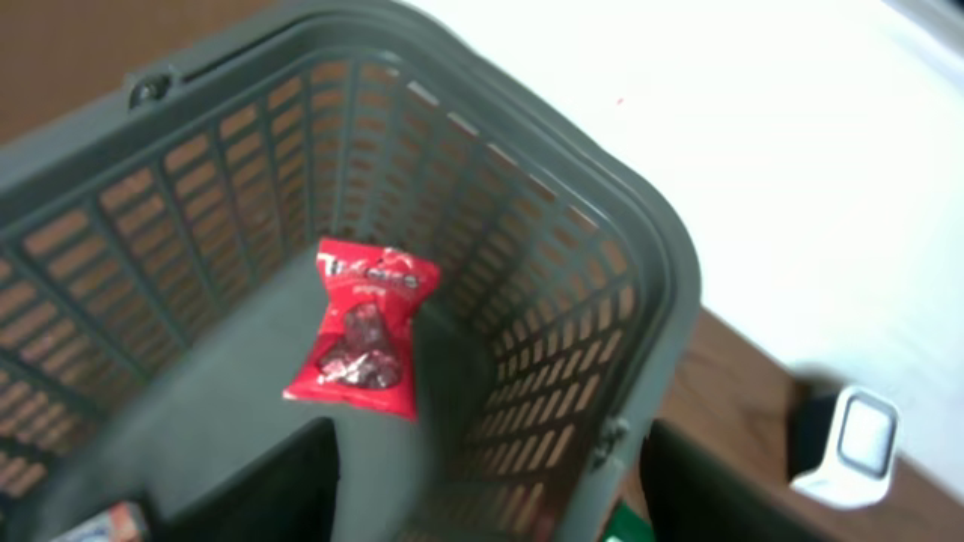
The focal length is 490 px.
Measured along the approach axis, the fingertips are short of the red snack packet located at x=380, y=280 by 13.3 in.
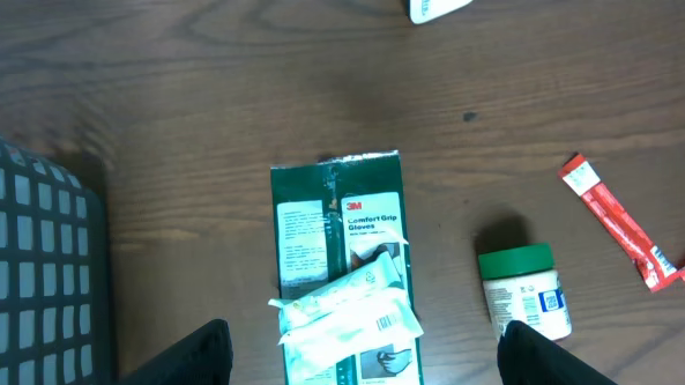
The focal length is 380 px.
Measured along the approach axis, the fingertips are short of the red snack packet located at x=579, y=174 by 11.8 in.
